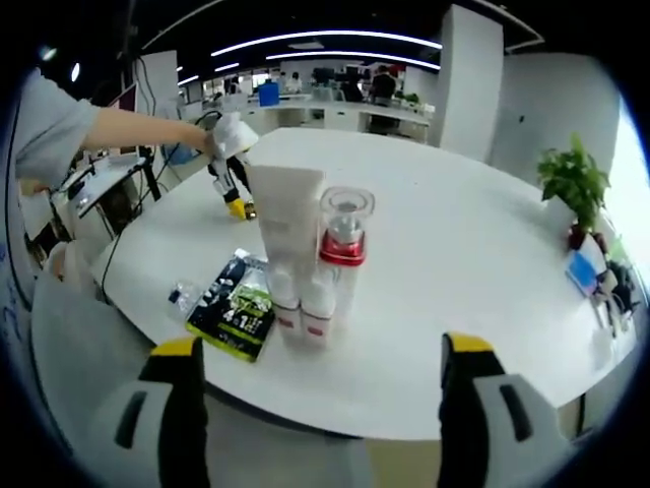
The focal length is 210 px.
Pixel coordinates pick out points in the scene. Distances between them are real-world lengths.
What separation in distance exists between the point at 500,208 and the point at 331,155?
1.953 feet

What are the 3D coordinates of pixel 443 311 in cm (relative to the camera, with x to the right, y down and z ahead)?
(17.1, 9.6, 25.1)

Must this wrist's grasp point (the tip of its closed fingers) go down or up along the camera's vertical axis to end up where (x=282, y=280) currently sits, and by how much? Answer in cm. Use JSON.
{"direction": "up", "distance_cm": 2.7}

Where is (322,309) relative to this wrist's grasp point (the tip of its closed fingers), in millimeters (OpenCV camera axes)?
(-10, -2, 36)

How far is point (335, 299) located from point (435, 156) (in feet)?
2.93

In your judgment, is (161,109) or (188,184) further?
(161,109)

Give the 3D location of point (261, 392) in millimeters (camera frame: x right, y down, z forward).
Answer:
(-63, 159, 178)

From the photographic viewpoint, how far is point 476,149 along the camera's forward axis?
6.451 feet

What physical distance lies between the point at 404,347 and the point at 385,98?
12.901ft

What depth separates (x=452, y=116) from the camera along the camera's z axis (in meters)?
1.82

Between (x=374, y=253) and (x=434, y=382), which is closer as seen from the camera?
(x=434, y=382)

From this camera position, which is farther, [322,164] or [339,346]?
[322,164]

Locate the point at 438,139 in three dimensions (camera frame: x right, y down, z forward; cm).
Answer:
(145.3, -127.6, 213.0)

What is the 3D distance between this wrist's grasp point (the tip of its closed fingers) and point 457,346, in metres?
0.07

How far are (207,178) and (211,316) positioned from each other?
0.49m

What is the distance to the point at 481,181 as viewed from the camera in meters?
0.63

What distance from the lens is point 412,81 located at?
3.60 m

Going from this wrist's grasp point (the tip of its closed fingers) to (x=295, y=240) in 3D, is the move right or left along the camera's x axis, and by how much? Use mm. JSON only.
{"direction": "left", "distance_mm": 32}

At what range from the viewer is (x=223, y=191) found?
0.36 metres

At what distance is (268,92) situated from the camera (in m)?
2.25

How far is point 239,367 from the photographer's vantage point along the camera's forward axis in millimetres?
198

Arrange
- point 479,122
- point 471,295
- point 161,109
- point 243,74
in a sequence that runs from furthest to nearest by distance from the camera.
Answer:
point 243,74, point 161,109, point 479,122, point 471,295

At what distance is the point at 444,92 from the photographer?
69.51 inches

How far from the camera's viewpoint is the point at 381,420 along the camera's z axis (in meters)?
0.15

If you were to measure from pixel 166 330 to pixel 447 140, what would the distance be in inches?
112.65

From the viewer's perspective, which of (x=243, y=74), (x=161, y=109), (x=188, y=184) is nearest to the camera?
(x=188, y=184)

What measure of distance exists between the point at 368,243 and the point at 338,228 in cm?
21.2
